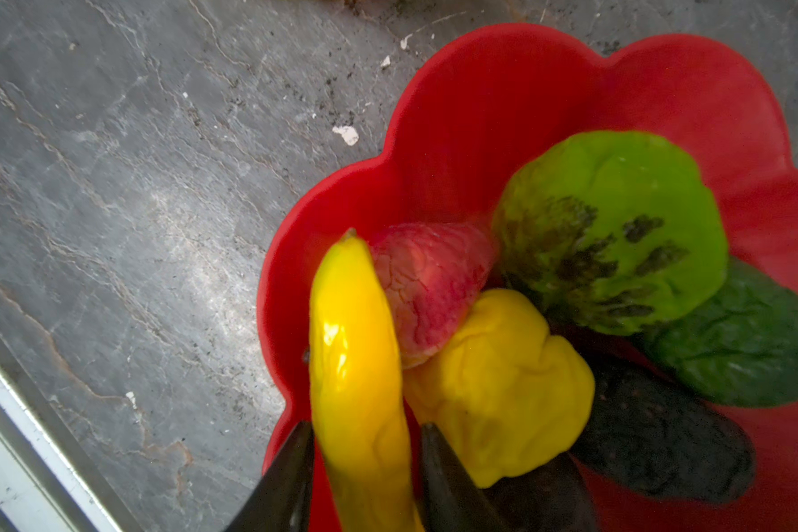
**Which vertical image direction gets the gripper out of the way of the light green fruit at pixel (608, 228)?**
down

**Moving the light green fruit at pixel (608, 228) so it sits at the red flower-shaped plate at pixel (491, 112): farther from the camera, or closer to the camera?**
farther

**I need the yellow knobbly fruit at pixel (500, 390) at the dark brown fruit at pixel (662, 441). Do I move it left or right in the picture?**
right

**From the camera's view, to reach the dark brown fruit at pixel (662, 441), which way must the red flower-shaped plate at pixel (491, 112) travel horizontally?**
right

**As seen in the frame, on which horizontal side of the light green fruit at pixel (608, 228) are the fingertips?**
left

